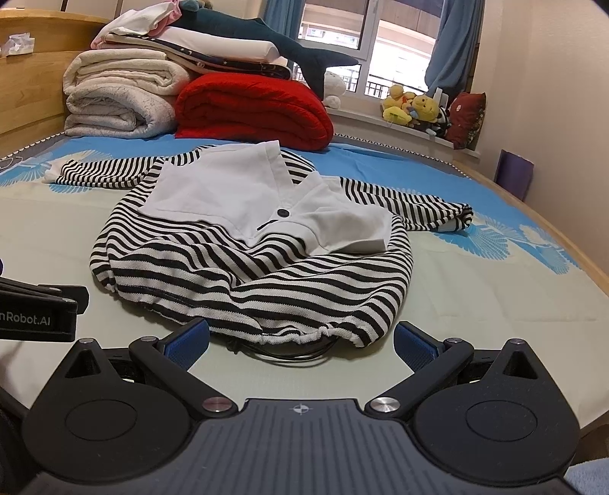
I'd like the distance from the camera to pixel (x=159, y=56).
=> about 79.2 centimeters
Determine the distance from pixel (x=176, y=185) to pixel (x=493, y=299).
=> about 53.4 centimeters
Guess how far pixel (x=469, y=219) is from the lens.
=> about 55.4 centimeters
